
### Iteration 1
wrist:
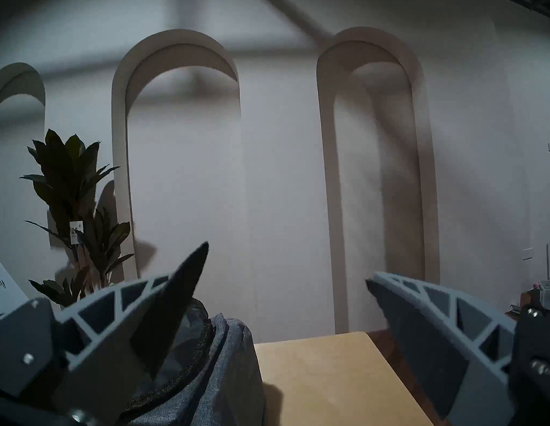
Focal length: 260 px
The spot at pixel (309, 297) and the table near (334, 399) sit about 1.27 meters from each other.
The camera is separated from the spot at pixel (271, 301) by 1.65 meters.
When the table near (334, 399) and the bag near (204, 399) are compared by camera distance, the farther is the table.
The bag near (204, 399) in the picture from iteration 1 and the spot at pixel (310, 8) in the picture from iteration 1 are 2.05 meters apart.

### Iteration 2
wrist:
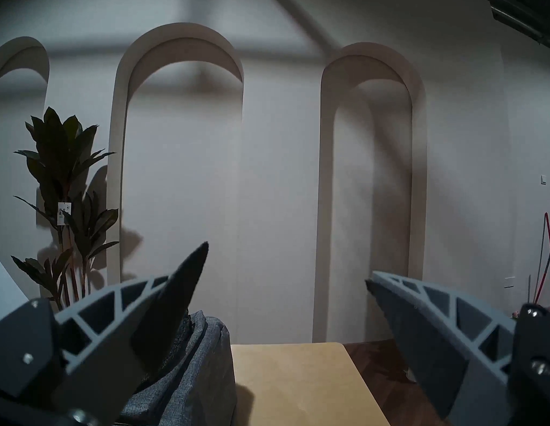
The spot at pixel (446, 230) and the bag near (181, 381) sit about 1.99 meters from each other.
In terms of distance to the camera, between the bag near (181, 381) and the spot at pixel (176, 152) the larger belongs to the spot at pixel (176, 152).

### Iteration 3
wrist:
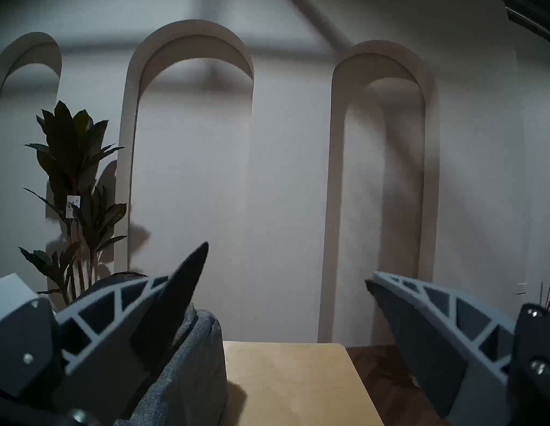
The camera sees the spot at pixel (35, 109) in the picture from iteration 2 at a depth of 1.57 meters.
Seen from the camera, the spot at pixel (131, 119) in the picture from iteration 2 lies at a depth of 1.68 meters.
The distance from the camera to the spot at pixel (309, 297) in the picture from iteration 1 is 1.66 meters.
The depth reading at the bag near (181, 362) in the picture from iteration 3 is 0.27 meters.
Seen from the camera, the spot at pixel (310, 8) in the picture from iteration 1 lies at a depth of 1.56 meters.
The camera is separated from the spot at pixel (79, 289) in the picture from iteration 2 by 1.48 meters.
